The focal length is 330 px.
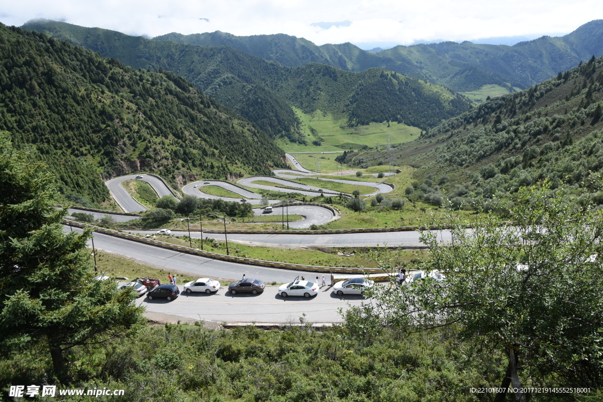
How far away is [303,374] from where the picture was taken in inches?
551

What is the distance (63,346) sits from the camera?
14758mm

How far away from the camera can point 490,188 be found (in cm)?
6500

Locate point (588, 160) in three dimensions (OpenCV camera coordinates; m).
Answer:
(45.50, -6.44, 51.72)

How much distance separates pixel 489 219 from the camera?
470 inches

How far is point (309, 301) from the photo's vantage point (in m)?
25.3

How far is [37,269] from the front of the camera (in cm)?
1178

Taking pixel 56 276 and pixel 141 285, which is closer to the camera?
pixel 56 276

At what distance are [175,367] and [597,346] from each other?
14796 mm

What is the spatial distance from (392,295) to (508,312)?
147 inches

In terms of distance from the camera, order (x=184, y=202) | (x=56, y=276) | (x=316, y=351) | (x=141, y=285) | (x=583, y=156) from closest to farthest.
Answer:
(x=56, y=276) → (x=316, y=351) → (x=141, y=285) → (x=583, y=156) → (x=184, y=202)

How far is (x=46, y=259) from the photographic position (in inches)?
495

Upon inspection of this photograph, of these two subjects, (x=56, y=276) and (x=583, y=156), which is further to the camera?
(x=583, y=156)

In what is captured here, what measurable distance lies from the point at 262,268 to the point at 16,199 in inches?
938

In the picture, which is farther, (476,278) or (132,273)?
(132,273)

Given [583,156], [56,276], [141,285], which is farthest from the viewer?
[583,156]

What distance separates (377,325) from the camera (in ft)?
38.2

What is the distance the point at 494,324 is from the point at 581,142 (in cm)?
7346

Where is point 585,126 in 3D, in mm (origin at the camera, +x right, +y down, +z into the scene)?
(64893, -17116, 74688)

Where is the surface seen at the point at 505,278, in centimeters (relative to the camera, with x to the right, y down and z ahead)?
(642, 245, 1027)

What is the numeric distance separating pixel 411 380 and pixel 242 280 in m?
17.3

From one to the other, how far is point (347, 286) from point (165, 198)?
2549 inches

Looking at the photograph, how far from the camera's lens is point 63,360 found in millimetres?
13469
